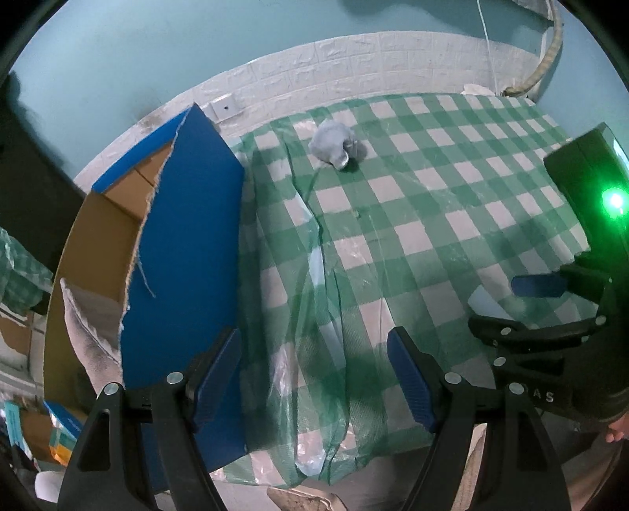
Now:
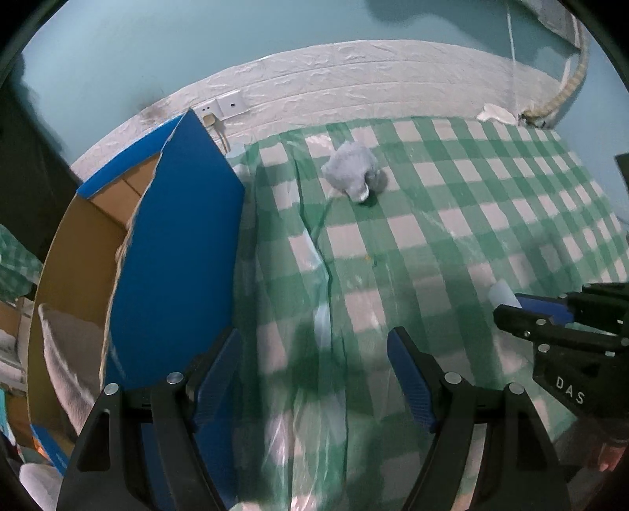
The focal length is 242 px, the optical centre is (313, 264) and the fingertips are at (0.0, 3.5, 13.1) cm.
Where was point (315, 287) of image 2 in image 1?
[308, 236]
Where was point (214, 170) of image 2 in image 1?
[218, 153]
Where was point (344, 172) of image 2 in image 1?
[326, 144]
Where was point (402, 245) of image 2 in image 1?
[383, 200]
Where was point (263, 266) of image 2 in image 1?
[263, 224]
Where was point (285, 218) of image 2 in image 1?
[279, 187]
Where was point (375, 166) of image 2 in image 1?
[353, 137]
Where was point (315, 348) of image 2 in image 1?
[311, 286]
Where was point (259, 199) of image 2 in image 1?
[256, 176]
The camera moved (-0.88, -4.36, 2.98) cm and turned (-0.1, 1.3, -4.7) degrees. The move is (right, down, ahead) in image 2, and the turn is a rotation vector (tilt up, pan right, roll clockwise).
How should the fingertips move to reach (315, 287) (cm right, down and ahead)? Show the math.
Same point in image 1: (308, 236)
Lens distortion: small
Without the rotation = (308, 236) rotated by (0.1, -1.3, 4.7) degrees = (305, 235)
Shift in y = 235 − 287 = -52 px
Pixels from centre = 235 − 264 = -29 px
Depth = (focal length × move down − pixels from centre × move ahead) / shift = (242 × (-4.36) − (-29) × 2.98) / (-52) = (-1055.12 − (-86.42)) / (-52) = -968.7 / (-52) = 18.6 cm
Right of the camera = (x − centre x) × depth / focal length = (315 − 313) × 18.6 / 242 = 0.2 cm
Down from the camera = (y − centre y) × depth / focal length = (287 − 264) × 18.6 / 242 = 1.8 cm
From the fingertips = (right, down, depth) − fingertips = (0.2, 1.8, 18.6) − (0.0, 3.5, 13.1) = (0.2, -1.7, 5.5) cm
If I closed now, would that point be between the fingertips? no
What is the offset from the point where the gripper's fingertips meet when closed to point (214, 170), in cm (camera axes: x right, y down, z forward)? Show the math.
Same point in image 1: (218, 153)
Lens distortion: too large to triangulate
Depth ≈ 18.0 cm
Right of the camera ≈ -8.3 cm
Down from the camera ≈ -7.9 cm
From the fingertips = (right, down, depth) − fingertips = (-8.3, -7.9, 18.0) − (0.0, 3.5, 13.1) = (-8.3, -11.4, 4.9) cm
If I closed now, would that point be between the fingertips? no
